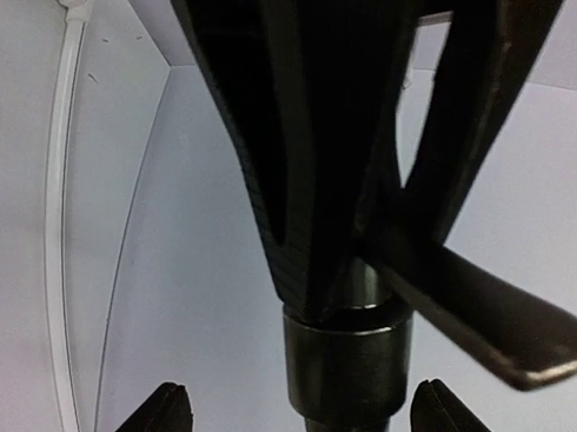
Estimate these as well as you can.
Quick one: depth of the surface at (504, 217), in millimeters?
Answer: 577
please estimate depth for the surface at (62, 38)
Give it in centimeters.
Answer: 42.4
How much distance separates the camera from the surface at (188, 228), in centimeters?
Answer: 64.8
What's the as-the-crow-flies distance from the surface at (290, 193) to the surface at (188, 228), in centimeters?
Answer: 60.5
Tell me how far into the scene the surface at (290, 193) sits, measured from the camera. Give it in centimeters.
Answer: 6.5
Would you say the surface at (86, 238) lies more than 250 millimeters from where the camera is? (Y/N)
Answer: Y
